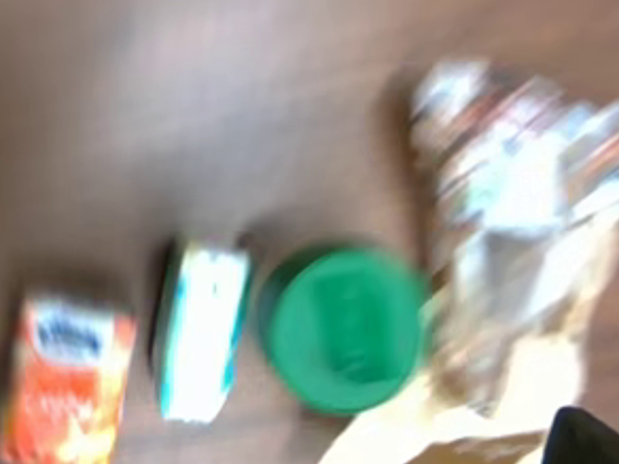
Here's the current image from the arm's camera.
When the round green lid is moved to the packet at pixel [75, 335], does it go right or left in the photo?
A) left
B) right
A

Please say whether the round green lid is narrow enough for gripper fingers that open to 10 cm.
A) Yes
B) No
A

